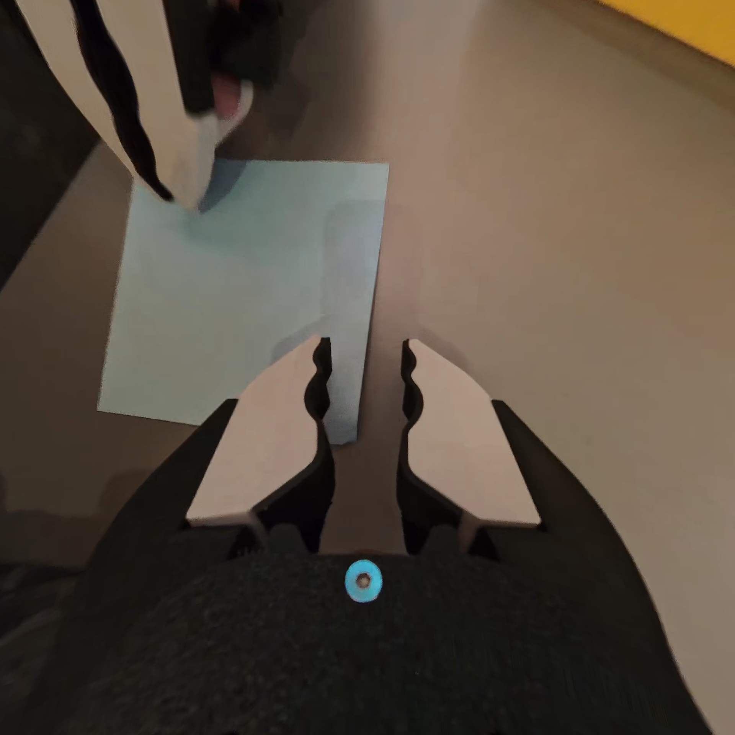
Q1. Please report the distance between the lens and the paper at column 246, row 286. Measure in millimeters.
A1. 174

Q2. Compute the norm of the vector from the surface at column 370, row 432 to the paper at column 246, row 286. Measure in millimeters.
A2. 106

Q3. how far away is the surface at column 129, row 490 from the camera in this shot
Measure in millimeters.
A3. 174

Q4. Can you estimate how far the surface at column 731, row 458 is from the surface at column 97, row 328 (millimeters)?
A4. 333

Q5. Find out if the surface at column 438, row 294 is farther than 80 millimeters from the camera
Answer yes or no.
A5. Yes.

